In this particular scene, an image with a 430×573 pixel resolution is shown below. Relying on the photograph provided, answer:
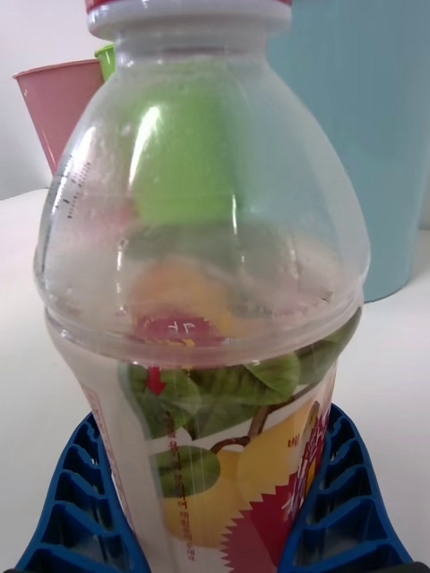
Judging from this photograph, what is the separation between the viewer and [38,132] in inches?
17.53

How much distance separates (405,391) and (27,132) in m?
0.996

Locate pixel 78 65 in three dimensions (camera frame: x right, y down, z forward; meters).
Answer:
(-0.146, -0.246, 0.382)

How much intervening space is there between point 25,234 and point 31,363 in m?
0.409

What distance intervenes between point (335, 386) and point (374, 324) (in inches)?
3.04

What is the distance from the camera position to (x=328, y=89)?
8.67 inches

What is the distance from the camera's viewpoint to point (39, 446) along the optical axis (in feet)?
0.715

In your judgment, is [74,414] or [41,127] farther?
[41,127]

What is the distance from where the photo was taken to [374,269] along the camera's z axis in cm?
29.0

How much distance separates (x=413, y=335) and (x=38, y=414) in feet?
0.900

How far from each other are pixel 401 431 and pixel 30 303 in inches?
14.49

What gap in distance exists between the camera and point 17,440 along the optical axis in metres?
0.224

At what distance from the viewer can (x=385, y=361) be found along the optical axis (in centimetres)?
23.9

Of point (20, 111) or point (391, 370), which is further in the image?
point (20, 111)

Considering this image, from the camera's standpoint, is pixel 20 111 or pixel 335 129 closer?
pixel 335 129

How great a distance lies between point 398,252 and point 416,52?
139 mm

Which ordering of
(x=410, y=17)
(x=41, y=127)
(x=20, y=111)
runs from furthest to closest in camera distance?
(x=20, y=111), (x=41, y=127), (x=410, y=17)

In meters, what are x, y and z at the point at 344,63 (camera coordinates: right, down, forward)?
(0.081, -0.137, 0.211)

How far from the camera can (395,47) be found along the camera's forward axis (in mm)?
206

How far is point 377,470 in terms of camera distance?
17.4 centimetres

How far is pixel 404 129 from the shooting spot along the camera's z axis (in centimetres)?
23.1

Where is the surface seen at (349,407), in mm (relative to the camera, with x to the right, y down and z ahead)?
(83, 71, 209)

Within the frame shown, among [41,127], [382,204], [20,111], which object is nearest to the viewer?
[382,204]
